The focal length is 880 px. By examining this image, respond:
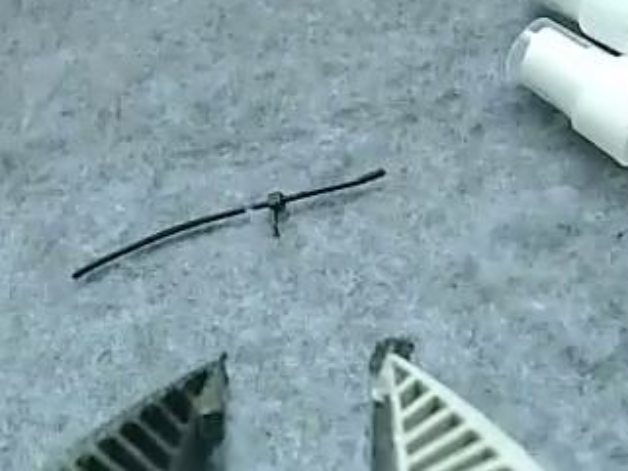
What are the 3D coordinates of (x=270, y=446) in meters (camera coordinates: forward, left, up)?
(0.254, 0.012, -0.061)

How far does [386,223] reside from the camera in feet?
0.846

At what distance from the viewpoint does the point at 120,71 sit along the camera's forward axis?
0.309 metres

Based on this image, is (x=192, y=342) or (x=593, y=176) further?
(x=192, y=342)

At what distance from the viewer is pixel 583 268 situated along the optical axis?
0.234 m

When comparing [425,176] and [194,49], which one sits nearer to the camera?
[425,176]

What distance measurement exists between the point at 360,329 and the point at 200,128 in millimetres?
89

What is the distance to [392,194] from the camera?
0.851ft

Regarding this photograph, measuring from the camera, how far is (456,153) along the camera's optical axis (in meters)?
0.255

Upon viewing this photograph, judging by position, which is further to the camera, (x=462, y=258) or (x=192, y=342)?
(x=192, y=342)

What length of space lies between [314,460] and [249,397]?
0.027 m

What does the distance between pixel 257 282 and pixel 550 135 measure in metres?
0.094

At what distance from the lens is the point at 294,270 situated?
0.265 metres

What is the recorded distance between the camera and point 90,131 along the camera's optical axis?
1.009ft

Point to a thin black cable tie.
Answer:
(229,215)

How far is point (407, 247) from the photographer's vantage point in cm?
25.4

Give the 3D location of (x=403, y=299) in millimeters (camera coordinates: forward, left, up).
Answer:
(250, -25, -18)

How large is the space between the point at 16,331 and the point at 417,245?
143 millimetres
